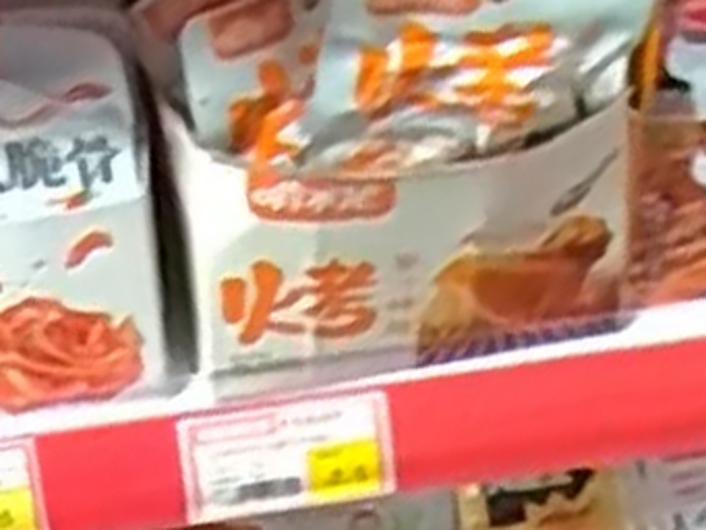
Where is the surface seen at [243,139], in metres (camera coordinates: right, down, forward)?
(-0.036, -0.041, 0.539)

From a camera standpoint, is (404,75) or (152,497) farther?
(152,497)

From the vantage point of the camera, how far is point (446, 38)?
0.480m

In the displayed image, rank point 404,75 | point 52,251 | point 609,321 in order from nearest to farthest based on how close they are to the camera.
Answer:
point 404,75, point 52,251, point 609,321

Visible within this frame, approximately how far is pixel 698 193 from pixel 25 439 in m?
0.257

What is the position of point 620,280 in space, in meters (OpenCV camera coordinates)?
(0.098, 0.006, 0.611)

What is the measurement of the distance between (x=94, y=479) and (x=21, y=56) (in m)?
0.157

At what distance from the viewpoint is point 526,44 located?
0.486 meters

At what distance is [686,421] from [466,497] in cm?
17.4

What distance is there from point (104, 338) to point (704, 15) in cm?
23.1

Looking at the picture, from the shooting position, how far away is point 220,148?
1.763 feet

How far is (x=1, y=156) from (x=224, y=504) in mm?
152

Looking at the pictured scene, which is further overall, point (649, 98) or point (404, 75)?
point (649, 98)

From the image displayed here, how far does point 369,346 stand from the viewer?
592 millimetres

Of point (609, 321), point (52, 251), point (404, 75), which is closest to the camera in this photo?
point (404, 75)

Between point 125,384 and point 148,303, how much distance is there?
0.124ft

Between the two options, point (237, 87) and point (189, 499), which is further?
point (189, 499)

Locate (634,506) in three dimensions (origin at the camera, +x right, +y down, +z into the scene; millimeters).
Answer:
(127, 109, 757)

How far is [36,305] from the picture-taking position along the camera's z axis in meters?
0.556

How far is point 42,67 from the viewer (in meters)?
0.529

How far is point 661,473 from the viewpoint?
75.5 centimetres

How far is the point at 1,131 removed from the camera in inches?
21.31

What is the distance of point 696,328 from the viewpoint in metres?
0.627
